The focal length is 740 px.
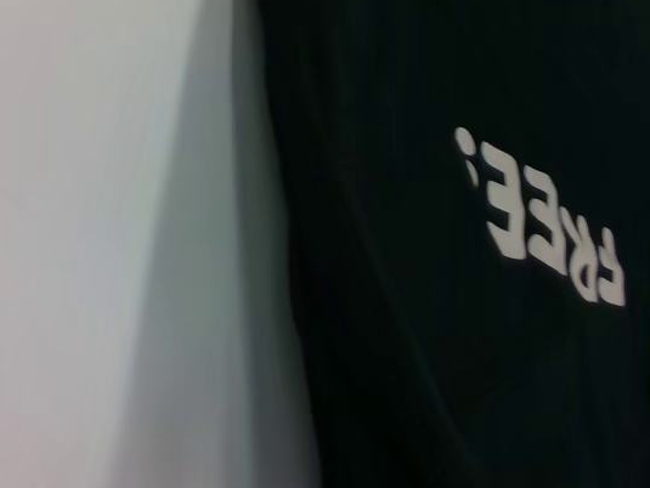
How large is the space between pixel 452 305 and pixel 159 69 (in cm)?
14.2

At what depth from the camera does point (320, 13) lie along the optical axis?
256 millimetres

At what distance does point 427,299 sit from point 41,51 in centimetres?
15.7

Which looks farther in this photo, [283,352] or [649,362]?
[649,362]

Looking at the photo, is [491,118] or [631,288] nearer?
[491,118]

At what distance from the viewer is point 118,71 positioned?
20.1 centimetres

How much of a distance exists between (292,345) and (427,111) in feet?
0.427

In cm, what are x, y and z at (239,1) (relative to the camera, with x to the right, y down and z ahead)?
(-2.8, -8.1, 24.6)

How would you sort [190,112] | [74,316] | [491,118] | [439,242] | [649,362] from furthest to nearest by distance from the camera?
[649,362] → [491,118] → [439,242] → [190,112] → [74,316]

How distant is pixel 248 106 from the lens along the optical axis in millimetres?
237

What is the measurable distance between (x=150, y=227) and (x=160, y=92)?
41 mm

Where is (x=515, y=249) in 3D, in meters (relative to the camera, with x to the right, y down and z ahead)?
(0.085, 0.002, 0.333)

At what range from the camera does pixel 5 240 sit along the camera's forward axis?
0.166 m

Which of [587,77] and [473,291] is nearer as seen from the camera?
[473,291]

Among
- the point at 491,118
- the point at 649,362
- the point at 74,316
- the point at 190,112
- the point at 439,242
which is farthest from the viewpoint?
the point at 649,362

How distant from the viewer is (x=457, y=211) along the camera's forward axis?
303 millimetres

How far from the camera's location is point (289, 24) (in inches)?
9.77

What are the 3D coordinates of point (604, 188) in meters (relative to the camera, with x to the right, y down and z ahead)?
(0.165, -0.033, 0.446)

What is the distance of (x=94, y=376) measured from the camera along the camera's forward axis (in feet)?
0.574

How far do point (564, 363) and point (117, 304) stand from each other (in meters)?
0.229

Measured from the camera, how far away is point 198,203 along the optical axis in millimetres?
211

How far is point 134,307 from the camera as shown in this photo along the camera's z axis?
18.7cm

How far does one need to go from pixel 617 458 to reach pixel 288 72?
256 millimetres
